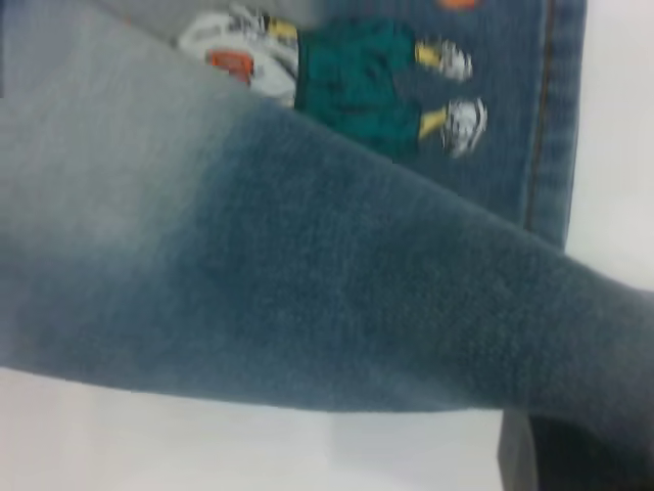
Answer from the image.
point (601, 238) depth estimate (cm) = 29.0
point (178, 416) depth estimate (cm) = 30.2
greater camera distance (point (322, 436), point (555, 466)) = point (322, 436)
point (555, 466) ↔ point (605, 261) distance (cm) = 22.4
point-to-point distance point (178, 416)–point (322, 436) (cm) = 7.0
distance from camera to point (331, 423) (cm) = 29.7
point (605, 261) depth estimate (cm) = 29.0
